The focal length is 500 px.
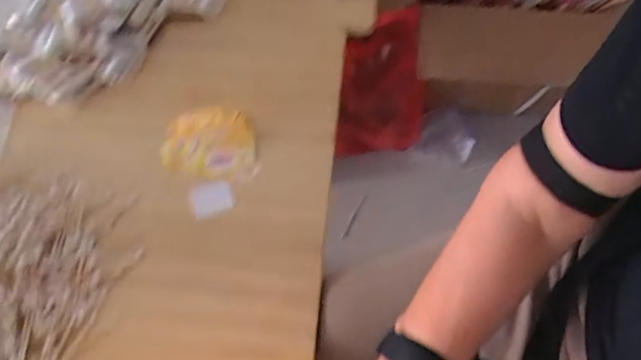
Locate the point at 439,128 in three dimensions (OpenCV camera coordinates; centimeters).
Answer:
(29.4, -12.9, 124.0)

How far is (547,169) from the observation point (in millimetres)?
356

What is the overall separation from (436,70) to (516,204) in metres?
0.863

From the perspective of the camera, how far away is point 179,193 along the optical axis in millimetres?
548

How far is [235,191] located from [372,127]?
0.784 meters

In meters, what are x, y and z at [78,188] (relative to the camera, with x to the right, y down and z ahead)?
(-0.260, 0.009, 0.538)

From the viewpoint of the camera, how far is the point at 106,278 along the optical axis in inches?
18.91

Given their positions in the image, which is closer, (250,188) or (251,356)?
(251,356)

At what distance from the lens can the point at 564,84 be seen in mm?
1249

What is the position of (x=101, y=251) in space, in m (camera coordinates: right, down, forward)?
(-0.217, 0.071, 0.496)

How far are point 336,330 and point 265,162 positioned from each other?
0.678 ft

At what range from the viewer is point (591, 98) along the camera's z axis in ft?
0.968

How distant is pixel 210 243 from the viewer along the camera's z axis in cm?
50.0

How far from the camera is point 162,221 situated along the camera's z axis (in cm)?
52.2

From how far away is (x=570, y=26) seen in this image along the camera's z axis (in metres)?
1.203

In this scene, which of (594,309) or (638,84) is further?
(594,309)

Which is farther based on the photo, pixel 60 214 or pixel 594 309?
pixel 60 214

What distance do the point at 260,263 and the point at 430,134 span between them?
84.4cm

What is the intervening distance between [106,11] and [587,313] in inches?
25.79

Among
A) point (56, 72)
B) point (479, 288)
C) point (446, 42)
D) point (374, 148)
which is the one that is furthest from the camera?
point (374, 148)

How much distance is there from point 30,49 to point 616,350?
0.730 meters

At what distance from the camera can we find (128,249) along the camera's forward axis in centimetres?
50.0

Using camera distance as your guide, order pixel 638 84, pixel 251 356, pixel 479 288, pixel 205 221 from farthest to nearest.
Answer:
pixel 205 221 → pixel 251 356 → pixel 479 288 → pixel 638 84
